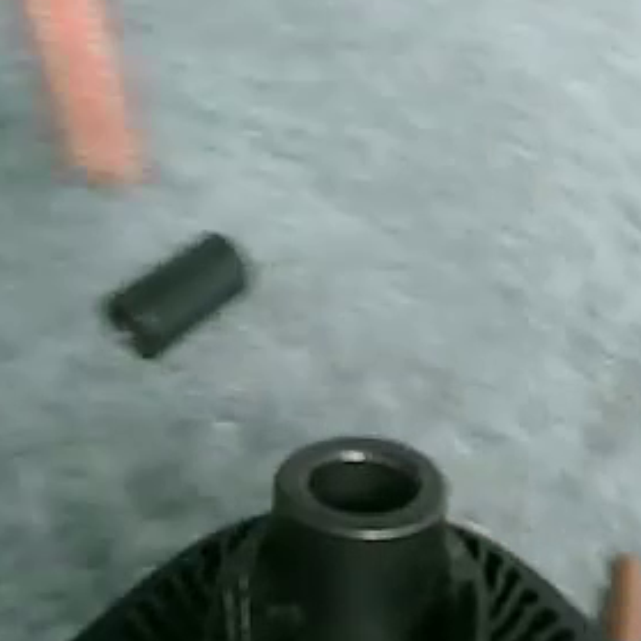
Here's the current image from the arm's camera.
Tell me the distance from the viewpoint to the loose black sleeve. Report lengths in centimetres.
About 23.8 centimetres
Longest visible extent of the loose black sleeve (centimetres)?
About 3.4 centimetres
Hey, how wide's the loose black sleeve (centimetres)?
About 1.7 centimetres
